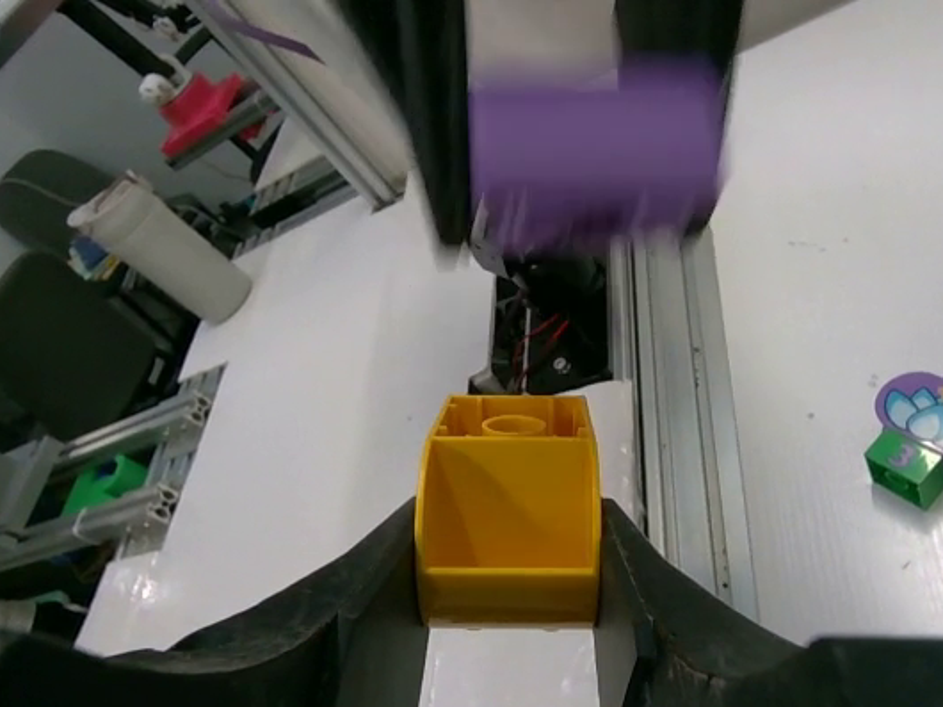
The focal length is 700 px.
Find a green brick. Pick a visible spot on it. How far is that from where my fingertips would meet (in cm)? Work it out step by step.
Where the fingertips would meet: pixel (513, 512), depth ≈ 14.9 cm
Green brick: pixel (910, 471), depth ≈ 34.3 cm
Ahead = object depth − fingertip depth = 34.3 − 14.9 = 19.4 cm
Right of the fingertips ≈ 18.8 cm
Down from the fingertips ≈ 0.5 cm
Distance = √(ahead² + right² + down²) = √(19.4² + 18.8² + 0.5²) = 27.0 cm
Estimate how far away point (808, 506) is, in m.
0.39
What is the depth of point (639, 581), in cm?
9.6
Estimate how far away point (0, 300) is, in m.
1.51
